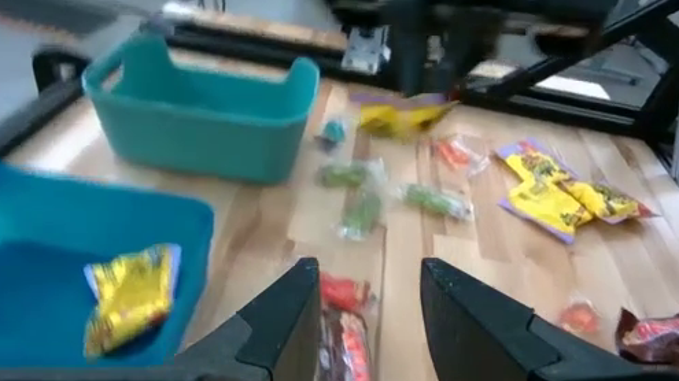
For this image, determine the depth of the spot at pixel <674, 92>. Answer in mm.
587 millimetres
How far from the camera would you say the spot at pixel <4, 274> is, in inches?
12.1 inches
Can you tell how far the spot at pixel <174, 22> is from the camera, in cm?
66.2 centimetres
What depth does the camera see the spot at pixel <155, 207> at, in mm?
310 millimetres
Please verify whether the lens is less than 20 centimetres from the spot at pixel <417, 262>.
no
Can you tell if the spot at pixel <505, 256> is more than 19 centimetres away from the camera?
yes
